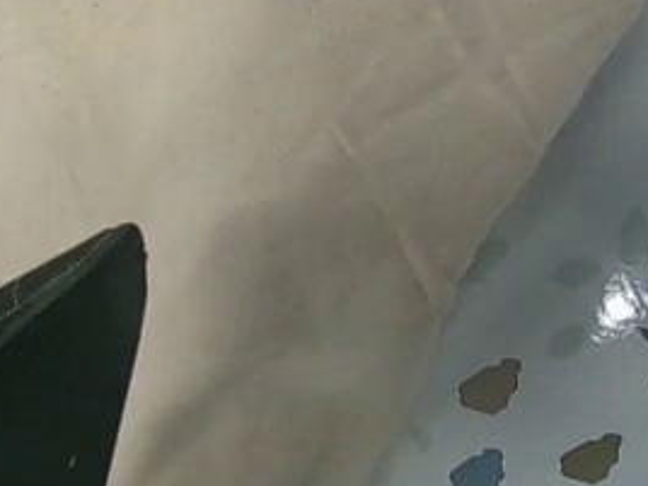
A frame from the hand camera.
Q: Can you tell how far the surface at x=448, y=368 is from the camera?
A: 25.5 centimeters
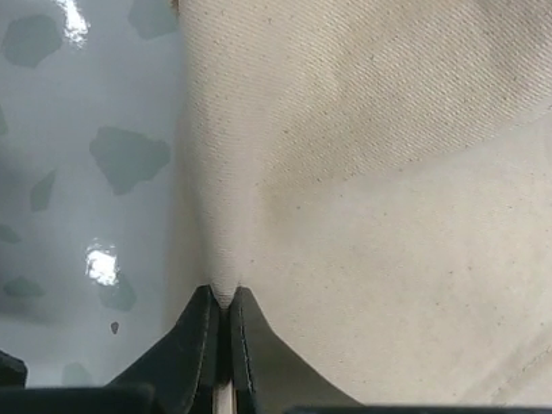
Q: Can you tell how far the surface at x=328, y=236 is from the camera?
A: 19.2 centimeters
